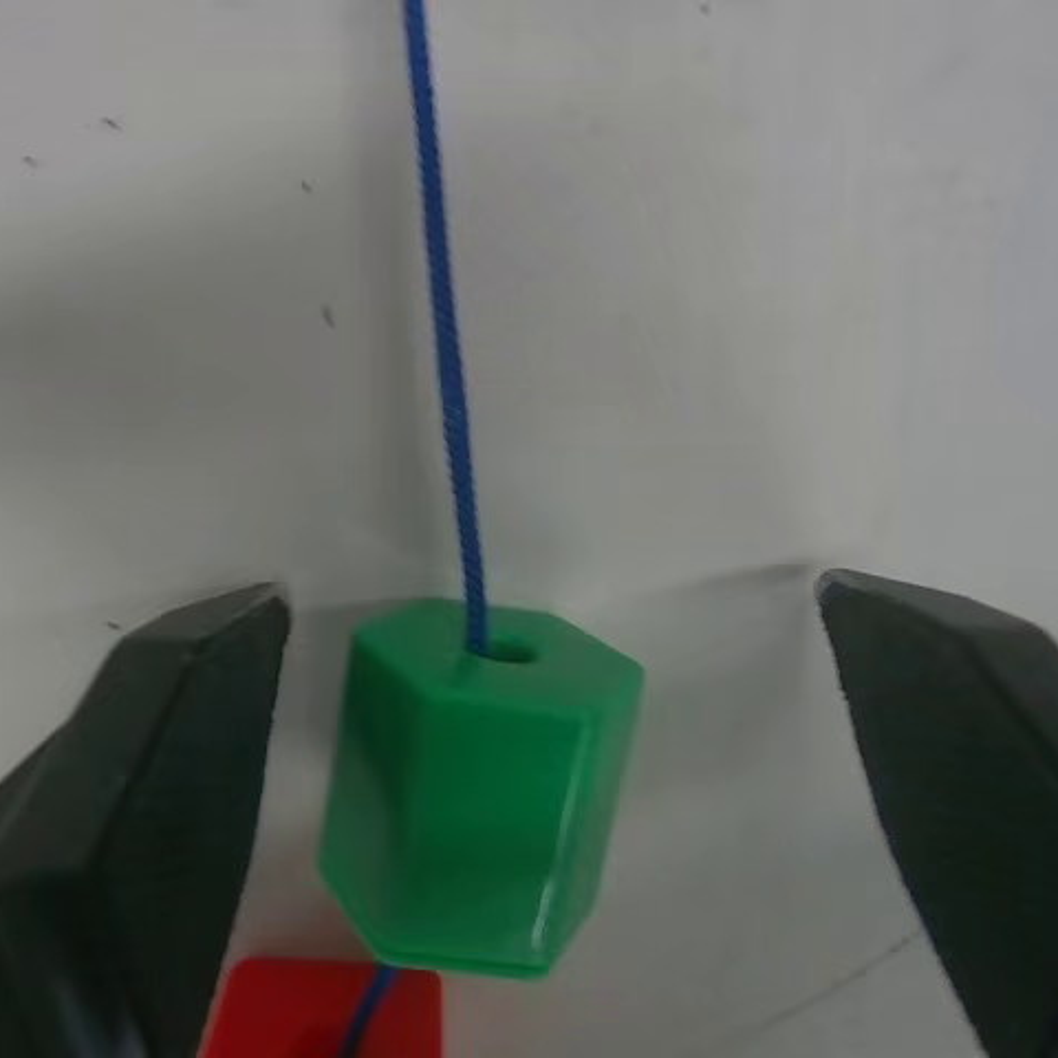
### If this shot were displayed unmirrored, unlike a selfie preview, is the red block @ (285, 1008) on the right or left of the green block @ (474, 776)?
left

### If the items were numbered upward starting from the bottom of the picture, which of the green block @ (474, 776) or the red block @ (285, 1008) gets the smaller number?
the red block

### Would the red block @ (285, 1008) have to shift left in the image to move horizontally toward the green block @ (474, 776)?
no

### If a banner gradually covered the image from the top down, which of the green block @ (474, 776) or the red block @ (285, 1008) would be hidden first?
the green block

